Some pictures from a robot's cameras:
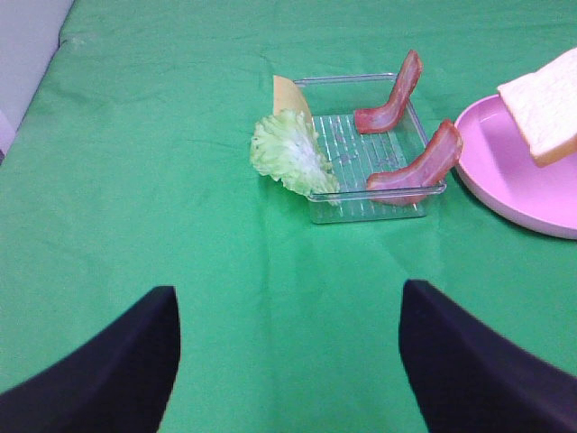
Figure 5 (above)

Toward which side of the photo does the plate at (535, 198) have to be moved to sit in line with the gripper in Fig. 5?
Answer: Left.
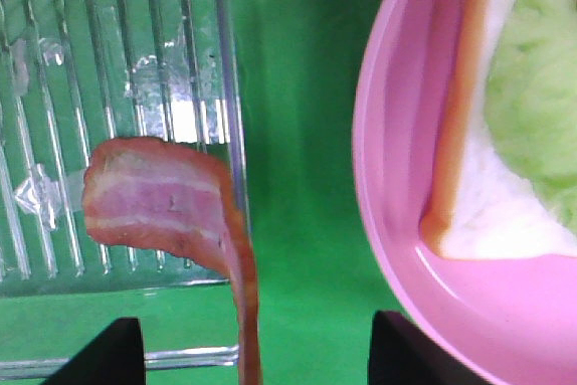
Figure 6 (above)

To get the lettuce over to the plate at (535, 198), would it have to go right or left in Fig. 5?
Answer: Right.
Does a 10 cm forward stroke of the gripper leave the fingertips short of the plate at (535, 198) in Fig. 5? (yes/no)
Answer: Yes.
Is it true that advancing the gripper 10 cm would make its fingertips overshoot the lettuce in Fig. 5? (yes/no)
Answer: No.
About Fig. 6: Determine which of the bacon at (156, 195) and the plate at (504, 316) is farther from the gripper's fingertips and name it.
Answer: The plate.
